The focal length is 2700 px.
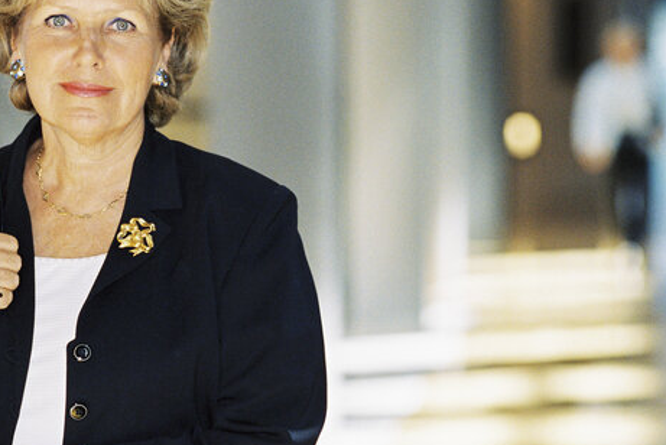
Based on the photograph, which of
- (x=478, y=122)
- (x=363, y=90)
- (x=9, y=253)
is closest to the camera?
(x=9, y=253)

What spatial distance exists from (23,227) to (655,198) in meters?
44.0

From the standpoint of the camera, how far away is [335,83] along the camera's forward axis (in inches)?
543

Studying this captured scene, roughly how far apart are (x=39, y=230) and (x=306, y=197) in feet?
30.9

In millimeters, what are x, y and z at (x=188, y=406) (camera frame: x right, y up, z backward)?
(-202, -257, -3762)

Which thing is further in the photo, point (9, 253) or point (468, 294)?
point (468, 294)

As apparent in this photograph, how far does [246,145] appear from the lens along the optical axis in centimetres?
1287

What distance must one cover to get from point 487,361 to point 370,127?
310 cm

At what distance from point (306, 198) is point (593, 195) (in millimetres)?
34059

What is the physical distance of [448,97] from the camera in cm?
2736

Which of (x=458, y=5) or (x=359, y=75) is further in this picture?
(x=458, y=5)

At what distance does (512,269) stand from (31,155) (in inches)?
1074

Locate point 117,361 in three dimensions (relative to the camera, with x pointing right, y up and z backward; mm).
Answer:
(-298, -193, -3721)

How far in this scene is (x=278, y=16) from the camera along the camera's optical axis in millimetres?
13081

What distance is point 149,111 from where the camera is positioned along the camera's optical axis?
4.21 m

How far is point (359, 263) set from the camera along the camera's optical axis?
20748 millimetres

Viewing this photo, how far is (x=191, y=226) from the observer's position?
389 centimetres

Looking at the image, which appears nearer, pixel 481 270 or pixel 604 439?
pixel 604 439

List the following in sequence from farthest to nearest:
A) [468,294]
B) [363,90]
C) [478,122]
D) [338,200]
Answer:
[478,122], [468,294], [363,90], [338,200]

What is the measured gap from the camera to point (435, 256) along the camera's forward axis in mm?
24281

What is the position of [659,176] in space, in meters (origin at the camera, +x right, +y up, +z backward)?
(6.55, 0.91, -54.32)

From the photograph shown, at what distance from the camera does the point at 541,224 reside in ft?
146

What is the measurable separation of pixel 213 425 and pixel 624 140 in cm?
2412
